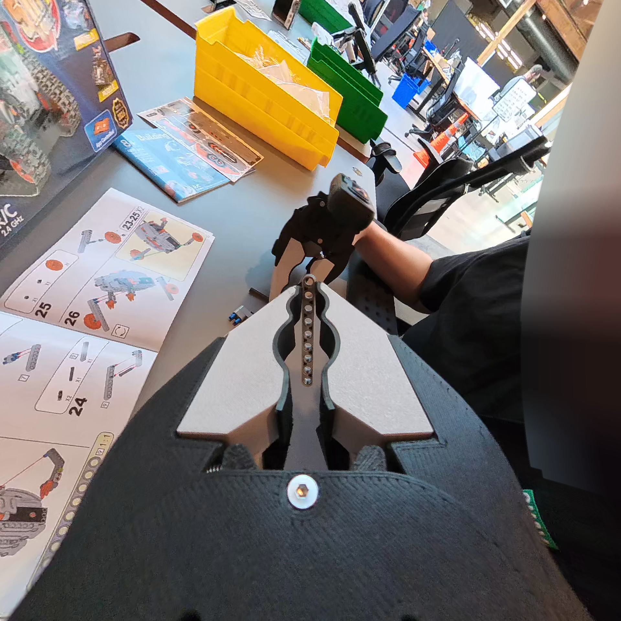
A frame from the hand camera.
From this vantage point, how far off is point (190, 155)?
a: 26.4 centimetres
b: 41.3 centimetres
b: 41.3 centimetres
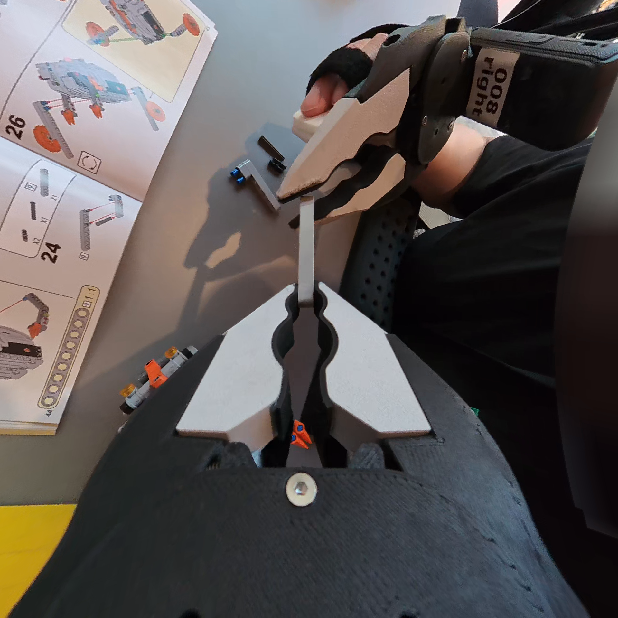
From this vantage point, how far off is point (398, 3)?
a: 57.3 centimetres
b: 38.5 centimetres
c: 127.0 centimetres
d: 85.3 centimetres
b: 38.5 centimetres
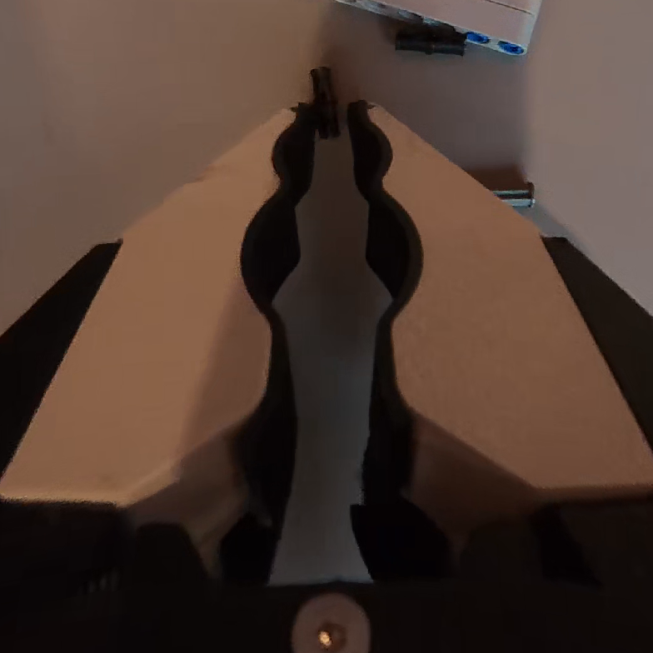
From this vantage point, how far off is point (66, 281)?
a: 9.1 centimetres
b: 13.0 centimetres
a: 9.1 centimetres
